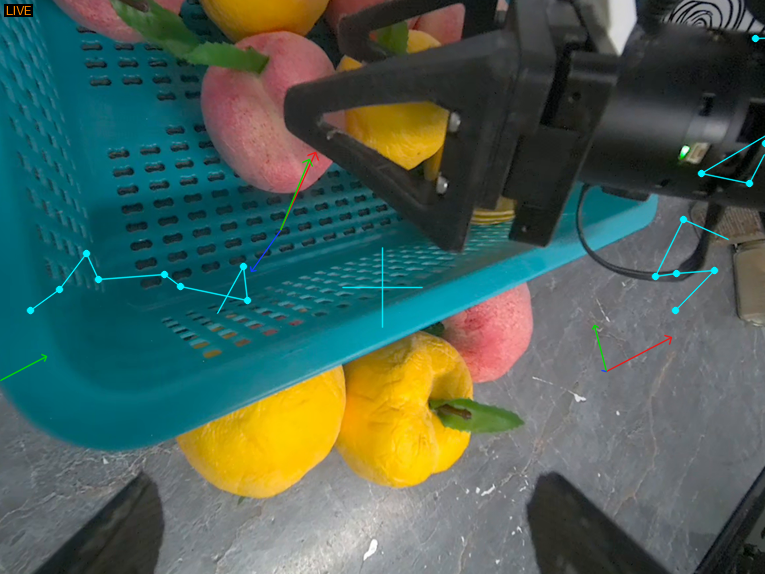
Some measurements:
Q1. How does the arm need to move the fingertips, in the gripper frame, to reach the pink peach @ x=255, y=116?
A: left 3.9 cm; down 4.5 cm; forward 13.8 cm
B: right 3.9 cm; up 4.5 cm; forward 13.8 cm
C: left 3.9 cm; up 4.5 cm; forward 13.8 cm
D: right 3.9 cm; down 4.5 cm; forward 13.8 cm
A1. C

